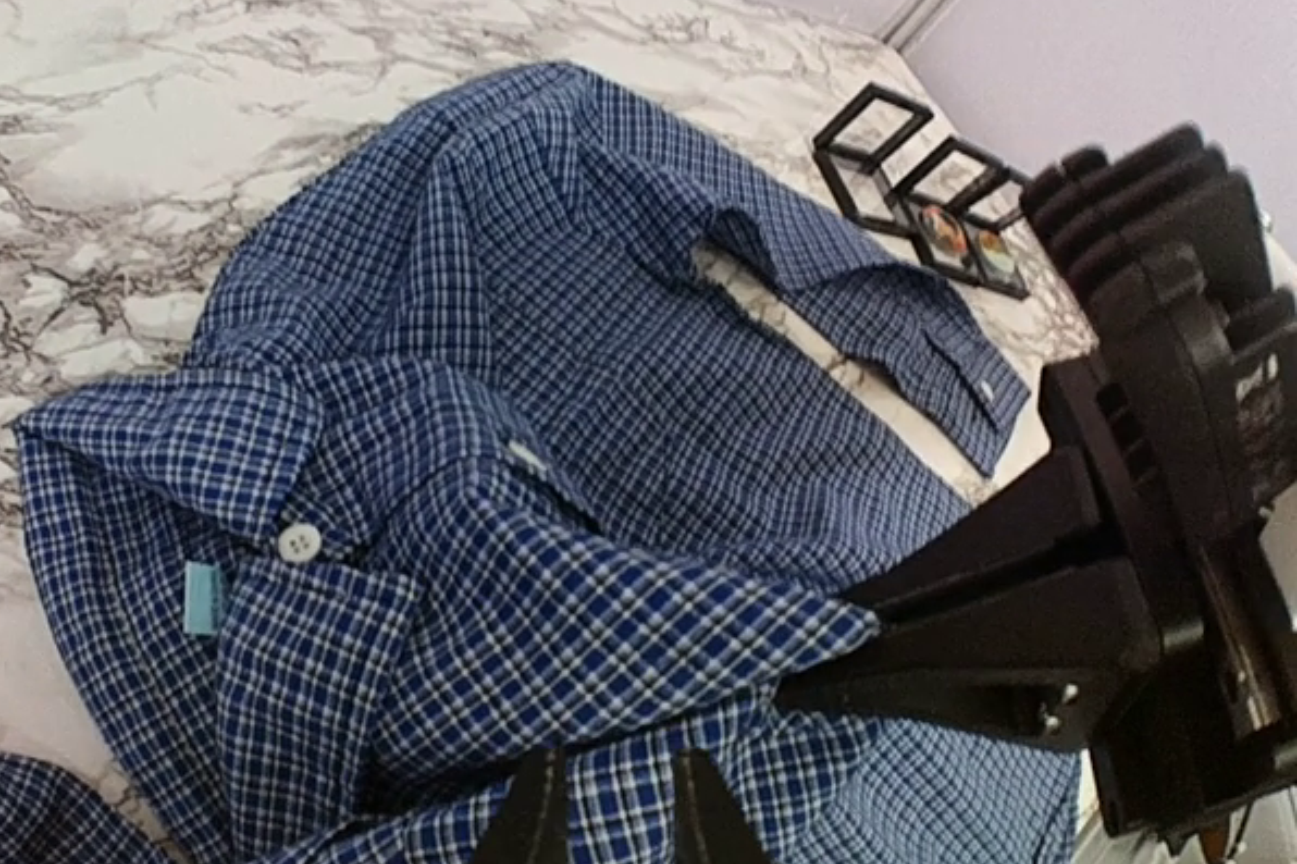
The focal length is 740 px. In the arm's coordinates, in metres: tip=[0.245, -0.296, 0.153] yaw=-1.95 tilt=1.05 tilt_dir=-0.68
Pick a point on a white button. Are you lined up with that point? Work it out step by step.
White button: pixel (299, 545)
Spot straight below the gripper: (485, 785)
Error right in the picture: about -0.047 m
Error up in the picture: about 0.059 m
Picture right, in the arm's axes = (cos(yaw), sin(yaw)) = (cos(-1.95), sin(-1.95)) = (-0.370, -0.929)
Picture up, in the arm's axes = (-sin(yaw), cos(yaw)) = (0.929, -0.370)
Move = error right * picture right + error up * picture up = -0.047 * (-0.370, -0.929) + 0.059 * (0.929, -0.370) = (0.072, 0.022) m
Target = tip + move = (0.245, -0.296) + (0.072, 0.022) = (0.317, -0.274) m
Distance to move = sqrt(0.072^2 + 0.022^2) = 0.075 m
Lined up (within 0.02 m)? 0.075 >= 0.02, so no
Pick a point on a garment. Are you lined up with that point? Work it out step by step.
Garment: pixel (510, 492)
Spot straight below the gripper: (485, 785)
Error right in the picture: about 0.000 m
Error up in the picture: about 0.068 m
Picture right, in the arm's axes = (cos(yaw), sin(yaw)) = (cos(-1.95), sin(-1.95)) = (-0.370, -0.929)
Picture up, in the arm's axes = (-sin(yaw), cos(yaw)) = (0.929, -0.370)
Move = error right * picture right + error up * picture up = 0.000 * (-0.370, -0.929) + 0.068 * (0.929, -0.370) = (0.063, -0.025) m
Target = tip + move = (0.245, -0.296) + (0.063, -0.025) = (0.308, -0.321) m
Distance to move = sqrt(0.063^2 + (-0.025)^2) = 0.068 m
Lined up (within 0.02 m)? 0.068 >= 0.02, so no
